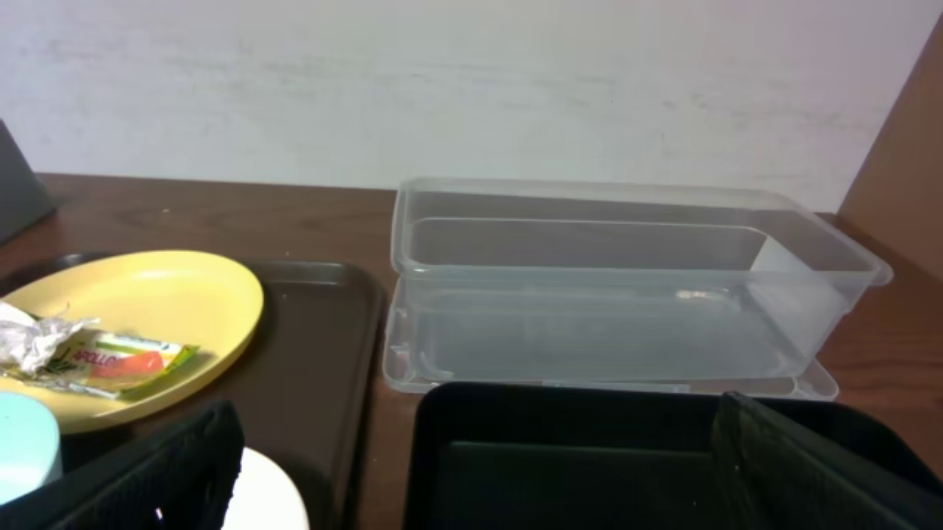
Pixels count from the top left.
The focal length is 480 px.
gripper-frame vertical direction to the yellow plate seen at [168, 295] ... down
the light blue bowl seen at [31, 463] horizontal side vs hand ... left
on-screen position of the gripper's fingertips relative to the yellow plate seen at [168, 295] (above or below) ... below
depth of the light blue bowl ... 21.9 centimetres
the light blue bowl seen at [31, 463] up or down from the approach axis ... down
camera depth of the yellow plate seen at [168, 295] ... 38.3 centimetres
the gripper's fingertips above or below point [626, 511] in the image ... above
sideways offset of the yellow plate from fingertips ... left by 24.3 centimetres
